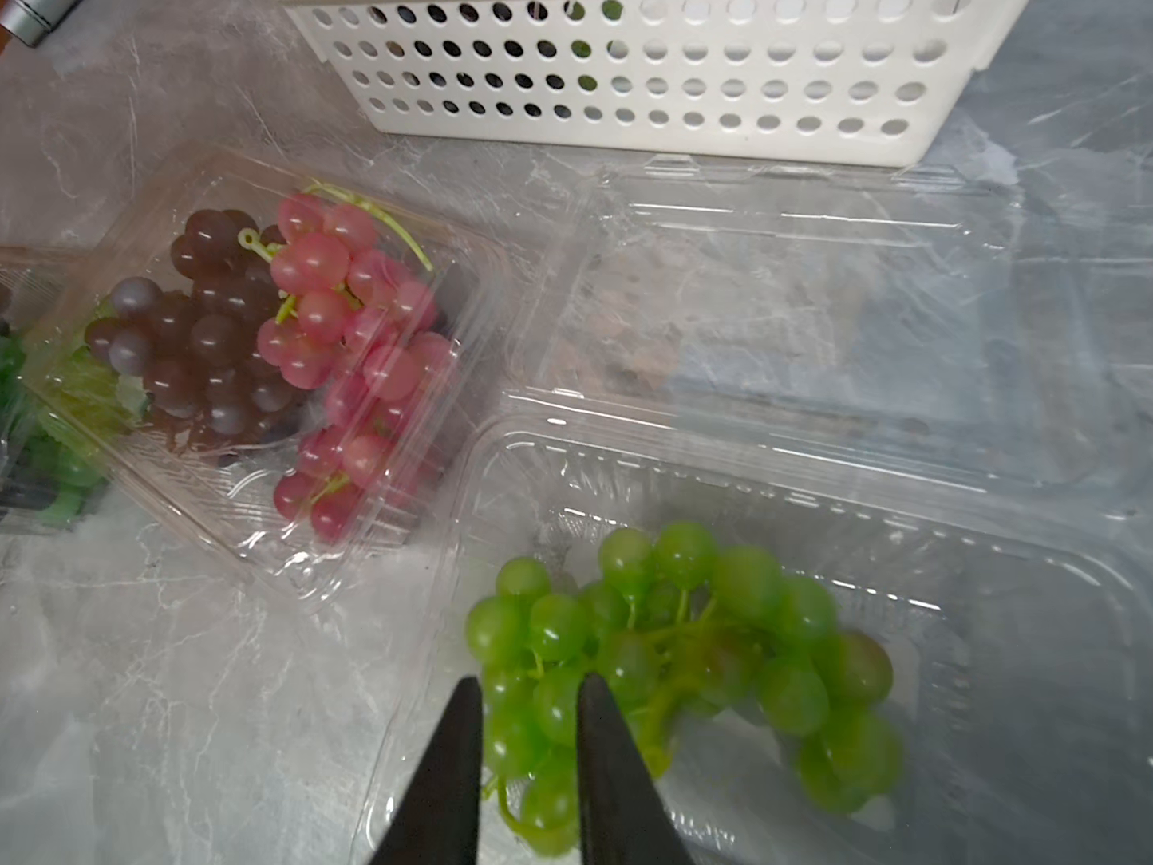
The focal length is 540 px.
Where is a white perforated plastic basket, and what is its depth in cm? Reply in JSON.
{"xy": [819, 56], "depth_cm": 18.1}
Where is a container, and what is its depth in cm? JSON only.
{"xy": [80, 388], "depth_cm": 21.7}
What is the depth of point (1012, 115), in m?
0.221
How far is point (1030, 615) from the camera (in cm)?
16.6
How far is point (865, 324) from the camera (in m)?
0.208
